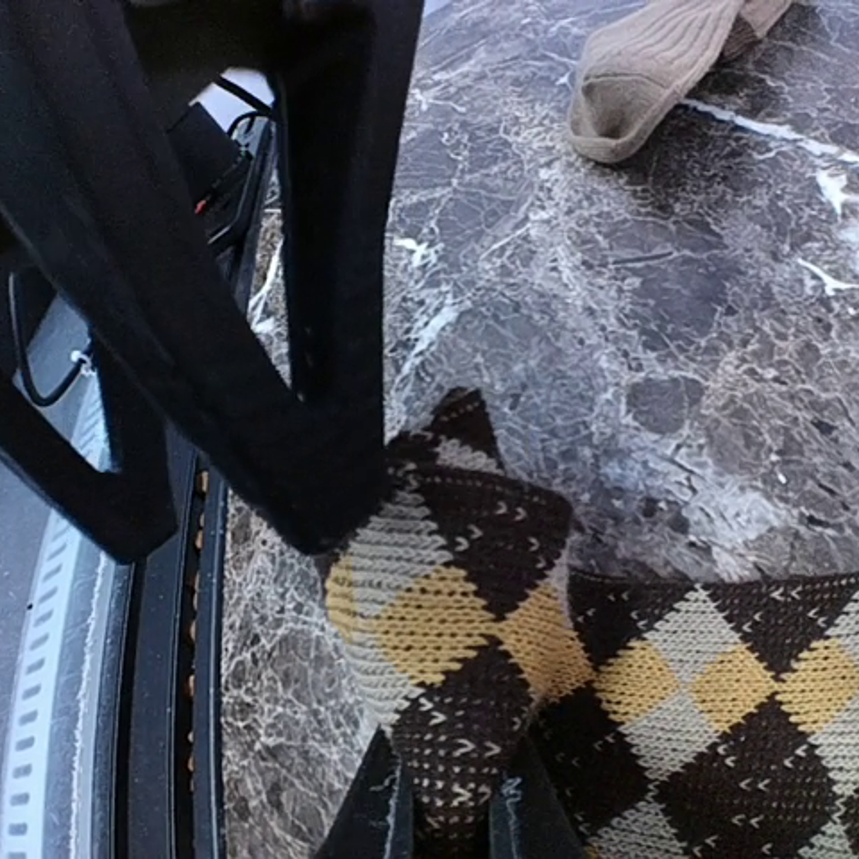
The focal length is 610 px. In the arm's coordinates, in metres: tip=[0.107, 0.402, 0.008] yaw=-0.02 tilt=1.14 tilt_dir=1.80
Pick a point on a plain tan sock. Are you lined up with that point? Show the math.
Plain tan sock: pixel (655, 63)
Going straight down, the gripper lands at: (452, 742)
Gap right in the image ≈ 0.077 m
Gap up in the image ≈ 0.172 m
Image right, in the arm's axes = (cos(yaw), sin(yaw)) = (cos(-0.02), sin(-0.02)) = (1.000, -0.020)
Image up, in the arm's axes = (-sin(yaw), cos(yaw)) = (0.020, 1.000)
Move = gap right × image right + gap up × image up = 0.077 × (1.000, -0.020) + 0.172 × (0.020, 1.000) = (0.080, 0.170) m
Target = tip + move = (0.107, 0.402) + (0.080, 0.170) = (0.187, 0.572) m
Length of the move = √(0.080² + 0.170²) = 0.188 m
Lined up (within 0.02 m)? 0.188 ≥ 0.02, so no
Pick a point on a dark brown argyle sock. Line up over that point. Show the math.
Dark brown argyle sock: pixel (487, 609)
Going straight down, the gripper lands at: (452, 742)
Gap right in the image ≈ 0.018 m
Gap up in the image ≈ 0.013 m
Image right, in the arm's axes = (cos(yaw), sin(yaw)) = (cos(-0.02), sin(-0.02)) = (1.000, -0.020)
Image up, in the arm's axes = (-sin(yaw), cos(yaw)) = (0.020, 1.000)
Move = gap right × image right + gap up × image up = 0.018 × (1.000, -0.020) + 0.013 × (0.020, 1.000) = (0.018, 0.013) m
Target = tip + move = (0.107, 0.402) + (0.018, 0.013) = (0.125, 0.415) m
Length of the move = √(0.018² + 0.013²) = 0.022 m
Lined up before moving (within 0.02 m)? 0.022 ≥ 0.02, so no
